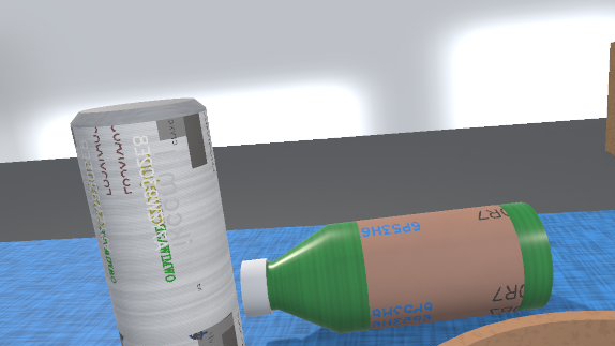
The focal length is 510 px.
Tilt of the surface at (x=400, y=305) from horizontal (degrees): 78
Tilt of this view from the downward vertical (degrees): 77
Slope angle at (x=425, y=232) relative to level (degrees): 30
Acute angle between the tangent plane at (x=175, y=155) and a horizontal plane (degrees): 90
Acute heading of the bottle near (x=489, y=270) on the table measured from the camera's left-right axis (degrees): 1
